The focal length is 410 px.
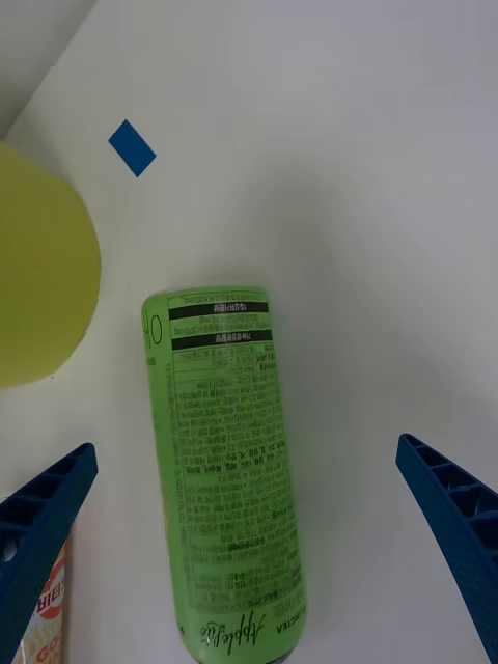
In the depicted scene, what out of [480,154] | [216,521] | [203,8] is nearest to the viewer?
[216,521]

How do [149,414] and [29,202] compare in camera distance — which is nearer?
[29,202]

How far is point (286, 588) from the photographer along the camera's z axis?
6.74 inches

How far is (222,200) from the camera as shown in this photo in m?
0.239

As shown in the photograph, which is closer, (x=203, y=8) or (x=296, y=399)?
(x=296, y=399)

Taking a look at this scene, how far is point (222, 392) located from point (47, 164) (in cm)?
23.1

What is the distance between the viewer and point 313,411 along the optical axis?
215mm

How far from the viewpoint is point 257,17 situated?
0.771ft

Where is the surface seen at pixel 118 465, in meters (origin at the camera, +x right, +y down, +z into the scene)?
(-0.082, 0.084, 0.258)

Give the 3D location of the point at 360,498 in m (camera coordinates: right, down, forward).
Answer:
(0.057, 0.084, 0.205)

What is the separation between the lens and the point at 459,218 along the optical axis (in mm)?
194

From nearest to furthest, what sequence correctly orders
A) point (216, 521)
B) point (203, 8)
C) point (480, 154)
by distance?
point (216, 521) < point (480, 154) < point (203, 8)

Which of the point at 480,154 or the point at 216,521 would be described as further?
the point at 480,154

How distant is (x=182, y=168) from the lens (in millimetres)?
249

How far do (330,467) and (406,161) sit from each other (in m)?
0.161

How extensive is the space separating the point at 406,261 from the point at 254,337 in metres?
0.087

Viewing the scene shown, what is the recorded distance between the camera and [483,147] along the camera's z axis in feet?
0.627

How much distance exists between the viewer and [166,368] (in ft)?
0.572

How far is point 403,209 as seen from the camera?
203 millimetres

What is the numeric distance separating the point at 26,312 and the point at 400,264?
0.650 feet

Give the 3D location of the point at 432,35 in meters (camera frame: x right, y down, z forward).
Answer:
(0.092, -0.148, 0.201)

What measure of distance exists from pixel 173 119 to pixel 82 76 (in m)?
0.087
